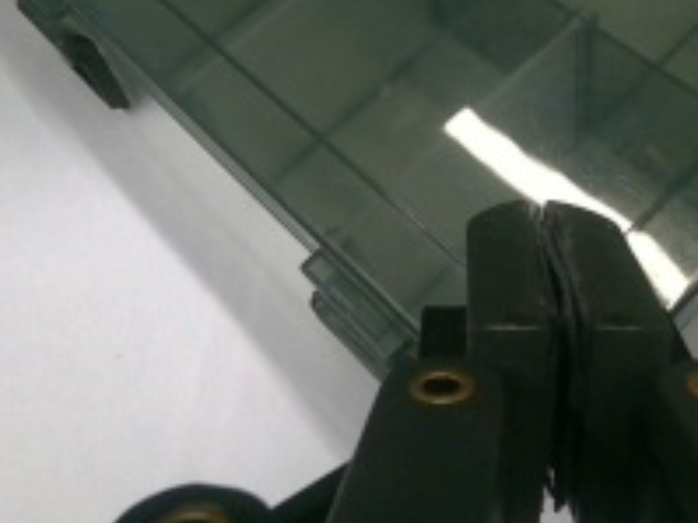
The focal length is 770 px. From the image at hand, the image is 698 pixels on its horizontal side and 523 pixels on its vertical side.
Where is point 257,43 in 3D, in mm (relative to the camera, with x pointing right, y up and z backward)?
(-18, 44, -159)

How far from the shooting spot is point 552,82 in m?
0.139

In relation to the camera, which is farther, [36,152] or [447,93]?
[36,152]

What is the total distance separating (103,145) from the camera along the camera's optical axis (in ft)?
0.699

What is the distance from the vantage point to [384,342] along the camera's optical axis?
5.21 inches

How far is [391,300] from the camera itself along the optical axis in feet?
0.365

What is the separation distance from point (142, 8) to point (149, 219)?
0.058 meters

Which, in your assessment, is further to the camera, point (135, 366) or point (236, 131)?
point (135, 366)

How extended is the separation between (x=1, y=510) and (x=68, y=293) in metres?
0.050

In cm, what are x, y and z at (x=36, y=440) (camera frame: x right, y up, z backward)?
(-6.7, -3.9, -18.1)

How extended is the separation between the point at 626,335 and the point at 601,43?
0.269 feet

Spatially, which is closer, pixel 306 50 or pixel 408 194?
pixel 408 194

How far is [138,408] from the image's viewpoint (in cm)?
17.7

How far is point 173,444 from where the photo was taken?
17.1 cm

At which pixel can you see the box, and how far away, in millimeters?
(436, 54), 192 millimeters

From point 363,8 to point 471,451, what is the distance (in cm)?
12.9

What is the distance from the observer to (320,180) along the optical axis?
13.0 cm

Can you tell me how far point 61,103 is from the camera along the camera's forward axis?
8.81 inches
